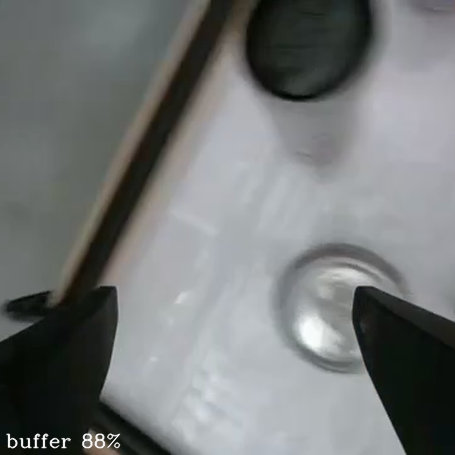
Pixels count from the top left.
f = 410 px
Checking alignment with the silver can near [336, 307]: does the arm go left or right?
Right
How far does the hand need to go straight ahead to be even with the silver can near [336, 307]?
Roughly 17.0 cm
